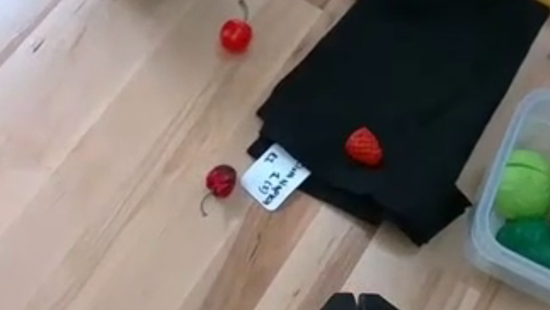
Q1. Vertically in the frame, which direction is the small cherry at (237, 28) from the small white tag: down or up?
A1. Up.

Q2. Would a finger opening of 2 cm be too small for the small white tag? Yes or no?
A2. Yes.

